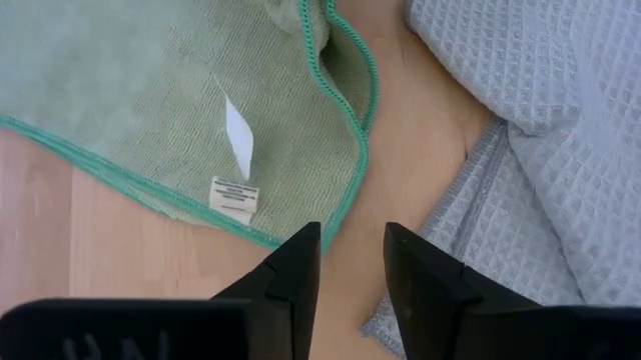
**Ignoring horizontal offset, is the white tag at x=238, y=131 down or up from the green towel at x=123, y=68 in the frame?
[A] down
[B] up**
A

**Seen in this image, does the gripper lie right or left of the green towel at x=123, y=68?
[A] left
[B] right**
B

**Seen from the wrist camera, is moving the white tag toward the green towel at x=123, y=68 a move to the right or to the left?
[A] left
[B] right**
A

